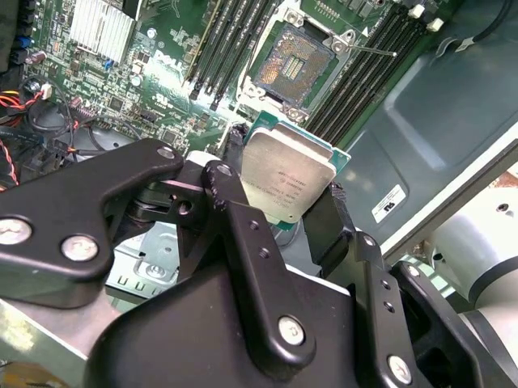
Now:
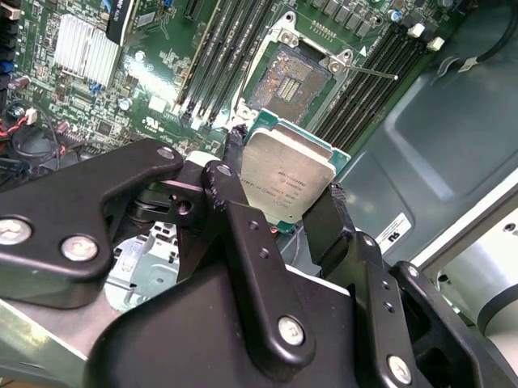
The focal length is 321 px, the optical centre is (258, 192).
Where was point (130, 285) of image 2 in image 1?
[139, 254]
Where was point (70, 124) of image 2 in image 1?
[83, 99]
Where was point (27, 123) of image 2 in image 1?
[43, 98]
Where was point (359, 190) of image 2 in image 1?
[359, 168]
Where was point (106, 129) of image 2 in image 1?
[117, 105]
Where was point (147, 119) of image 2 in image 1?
[157, 95]
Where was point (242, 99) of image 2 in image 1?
[248, 77]
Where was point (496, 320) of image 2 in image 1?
[486, 293]
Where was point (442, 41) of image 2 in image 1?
[441, 22]
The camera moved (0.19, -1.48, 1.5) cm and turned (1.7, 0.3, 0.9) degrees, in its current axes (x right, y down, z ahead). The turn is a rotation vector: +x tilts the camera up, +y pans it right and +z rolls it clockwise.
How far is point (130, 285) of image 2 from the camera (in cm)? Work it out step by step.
In image 1: (139, 254)
Lens distortion: small
Corrected for the turn = (139, 254) rotated by (-1.7, -0.3, -0.9) degrees = (137, 266)
Disparity in y = 266 − 285 = -19 px
Pixels from centre = 266 − 192 = 74 px
Depth = (focal length × move down − pixels from centre × move ahead) ÷ disparity = (321 × (-1.48) − 74 × 1.5) ÷ (-19) = (-475.08 − 111) ÷ (-19) = -586.08 ÷ (-19) = 30.8 cm
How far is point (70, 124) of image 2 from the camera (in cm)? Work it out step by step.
In image 1: (83, 99)
Lens distortion: small
Corrected for the turn = (83, 99) rotated by (-1.7, -0.3, -0.9) degrees = (81, 112)
Disparity in y = 112 − 124 = -12 px
Pixels from centre = 112 − 192 = -80 px
Depth = (focal length × move down − pixels from centre × move ahead) ÷ disparity = (321 × (-1.48) − (-80) × 1.5) ÷ (-12) = (-475.08 − (-120)) ÷ (-12) = -355.08 ÷ (-12) = 29.6 cm
